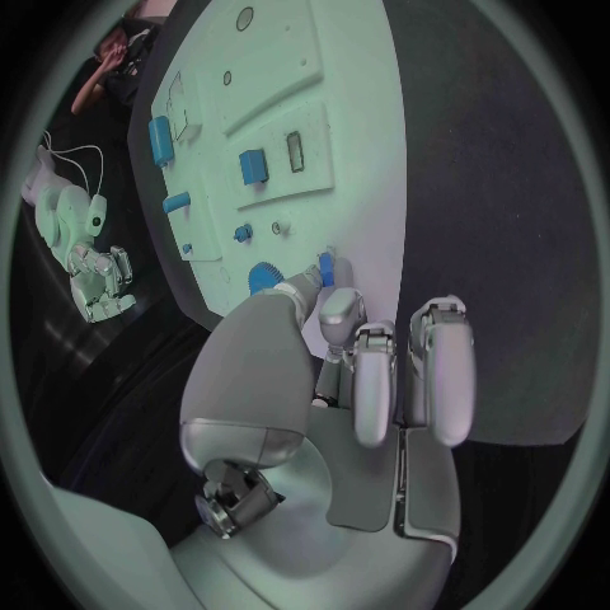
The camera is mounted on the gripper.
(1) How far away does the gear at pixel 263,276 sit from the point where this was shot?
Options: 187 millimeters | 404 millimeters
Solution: 187 millimeters
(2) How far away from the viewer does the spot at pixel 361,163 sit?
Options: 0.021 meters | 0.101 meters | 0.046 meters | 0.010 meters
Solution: 0.101 meters
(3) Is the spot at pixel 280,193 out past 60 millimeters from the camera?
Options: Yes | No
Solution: Yes
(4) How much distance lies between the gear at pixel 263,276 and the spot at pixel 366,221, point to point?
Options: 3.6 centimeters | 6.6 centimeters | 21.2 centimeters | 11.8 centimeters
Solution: 11.8 centimeters
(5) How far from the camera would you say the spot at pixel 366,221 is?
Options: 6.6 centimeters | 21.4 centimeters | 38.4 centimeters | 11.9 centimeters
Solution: 11.9 centimeters
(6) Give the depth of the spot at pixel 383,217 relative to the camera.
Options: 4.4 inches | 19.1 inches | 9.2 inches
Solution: 4.4 inches
